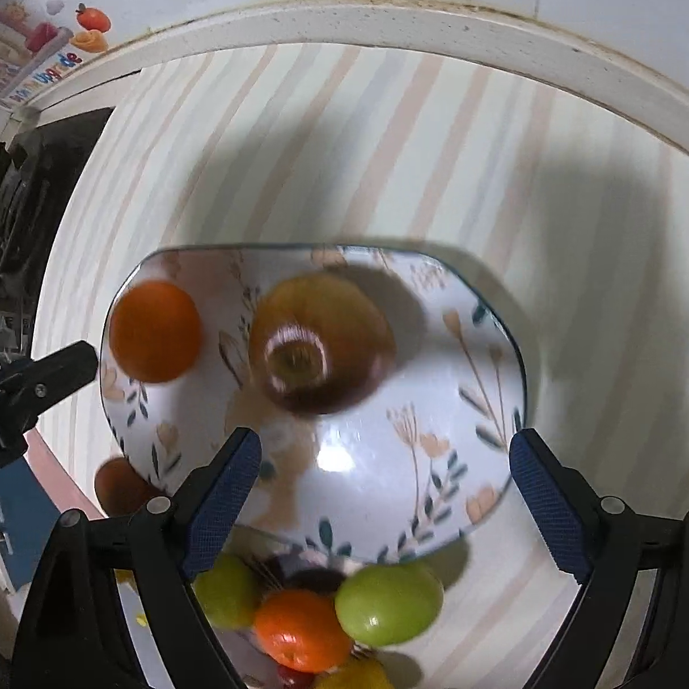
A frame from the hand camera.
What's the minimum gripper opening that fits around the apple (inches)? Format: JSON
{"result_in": 2}

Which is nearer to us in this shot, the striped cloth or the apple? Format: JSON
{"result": "apple"}

